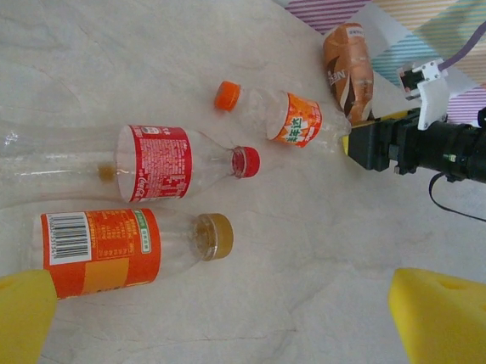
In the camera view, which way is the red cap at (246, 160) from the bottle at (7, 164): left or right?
right

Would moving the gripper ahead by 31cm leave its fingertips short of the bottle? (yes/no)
no

